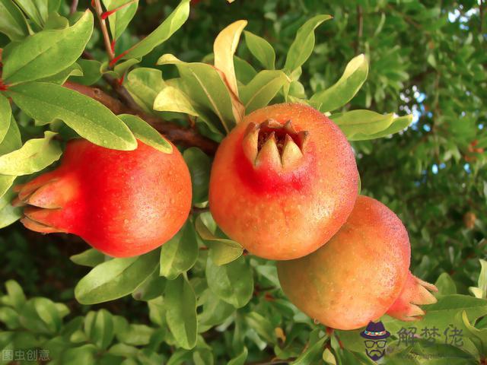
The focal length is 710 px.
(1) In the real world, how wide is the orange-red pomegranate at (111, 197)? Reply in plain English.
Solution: Around 49 millimetres across.
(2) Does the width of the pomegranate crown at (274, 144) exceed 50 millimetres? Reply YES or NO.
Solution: NO
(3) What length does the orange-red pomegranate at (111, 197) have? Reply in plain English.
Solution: around 80 millimetres
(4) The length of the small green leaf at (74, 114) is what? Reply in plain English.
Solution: close to 58 millimetres
